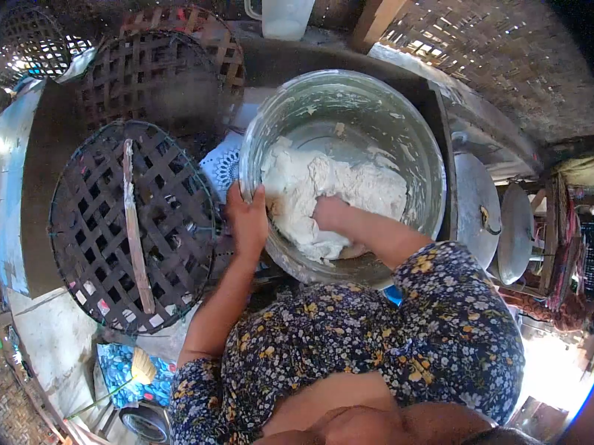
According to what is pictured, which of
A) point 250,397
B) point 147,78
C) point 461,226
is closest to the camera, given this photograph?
point 250,397

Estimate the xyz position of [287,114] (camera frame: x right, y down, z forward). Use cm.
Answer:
(-1.7, -22.2, 43.0)

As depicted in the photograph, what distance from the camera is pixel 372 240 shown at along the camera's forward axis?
1.200 ft

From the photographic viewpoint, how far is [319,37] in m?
0.419

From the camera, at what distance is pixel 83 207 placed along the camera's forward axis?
25.8cm

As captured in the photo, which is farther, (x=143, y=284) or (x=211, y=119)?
(x=211, y=119)

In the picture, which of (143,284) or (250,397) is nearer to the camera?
(250,397)

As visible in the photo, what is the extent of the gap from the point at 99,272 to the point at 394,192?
1.988 feet

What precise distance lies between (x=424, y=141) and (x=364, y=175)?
6.40 inches

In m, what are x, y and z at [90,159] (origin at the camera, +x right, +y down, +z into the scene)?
(-0.351, -0.112, 0.259)

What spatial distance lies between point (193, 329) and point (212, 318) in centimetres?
3.7

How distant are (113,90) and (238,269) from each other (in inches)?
17.59

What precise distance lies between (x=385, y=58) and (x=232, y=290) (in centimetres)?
65.4

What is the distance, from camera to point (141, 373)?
40.13 inches

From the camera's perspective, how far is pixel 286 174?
44.1 centimetres

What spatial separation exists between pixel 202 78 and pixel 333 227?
0.394m

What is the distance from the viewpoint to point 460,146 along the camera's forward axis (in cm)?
54.4

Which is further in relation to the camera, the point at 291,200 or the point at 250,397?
the point at 291,200

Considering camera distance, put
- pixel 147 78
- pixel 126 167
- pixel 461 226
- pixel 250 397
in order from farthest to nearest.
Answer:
pixel 461 226, pixel 147 78, pixel 126 167, pixel 250 397

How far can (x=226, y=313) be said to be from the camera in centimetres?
30.1

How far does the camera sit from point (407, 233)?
35.4 cm

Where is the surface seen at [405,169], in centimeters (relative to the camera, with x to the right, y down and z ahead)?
(26.9, -12.8, 50.7)

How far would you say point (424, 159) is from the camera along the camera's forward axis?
17.21 inches
